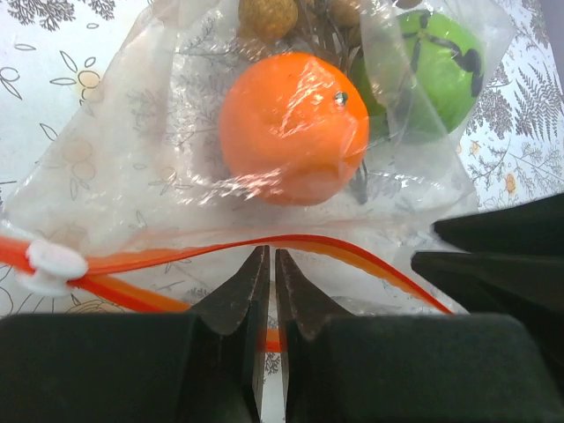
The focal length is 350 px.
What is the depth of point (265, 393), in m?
0.192
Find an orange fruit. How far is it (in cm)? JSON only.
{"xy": [294, 116], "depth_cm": 13.9}
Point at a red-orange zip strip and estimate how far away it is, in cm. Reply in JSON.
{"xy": [323, 247], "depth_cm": 20.6}
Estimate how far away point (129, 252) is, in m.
0.165
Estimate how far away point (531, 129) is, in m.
0.400
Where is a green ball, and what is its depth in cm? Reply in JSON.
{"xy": [443, 50], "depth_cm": 18.8}
